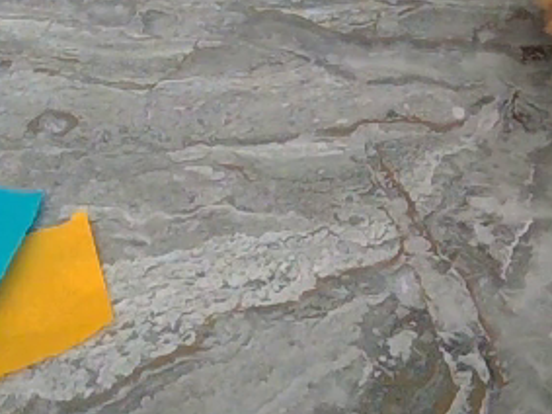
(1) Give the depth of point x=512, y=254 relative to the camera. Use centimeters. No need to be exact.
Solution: I'd say 20 centimeters.
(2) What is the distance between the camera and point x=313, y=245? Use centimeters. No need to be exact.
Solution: Its depth is about 20 centimeters.
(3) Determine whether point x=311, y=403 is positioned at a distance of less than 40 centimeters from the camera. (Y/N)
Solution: Y
